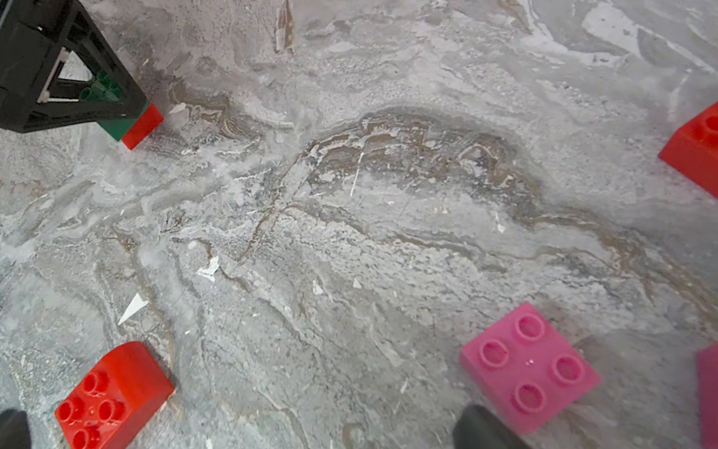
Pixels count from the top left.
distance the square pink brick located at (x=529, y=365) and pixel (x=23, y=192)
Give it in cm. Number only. 32.8
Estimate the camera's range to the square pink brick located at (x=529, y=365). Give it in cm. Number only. 19.2
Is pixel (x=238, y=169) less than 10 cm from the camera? No
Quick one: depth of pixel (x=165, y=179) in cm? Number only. 27.1
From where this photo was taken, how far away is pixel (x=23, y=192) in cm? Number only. 28.2
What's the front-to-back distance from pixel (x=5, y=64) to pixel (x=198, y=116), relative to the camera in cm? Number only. 13.4
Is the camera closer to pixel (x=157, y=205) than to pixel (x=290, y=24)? Yes
